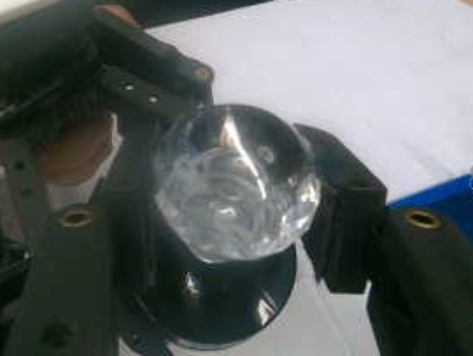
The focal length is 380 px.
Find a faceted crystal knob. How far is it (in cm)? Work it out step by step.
Location: (239, 185)
Endpoints: (159, 187), (316, 178)
Apparent span = √((316 − 159)² + (187 − 178)²) = 157 px
Real span ≈ 3.4 cm
Distance = focal length × real span / apparent span = 380 × 3.4 / 157 = 8.2 cm
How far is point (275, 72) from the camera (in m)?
0.359
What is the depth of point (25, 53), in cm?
16.2
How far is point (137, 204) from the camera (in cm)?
7.6
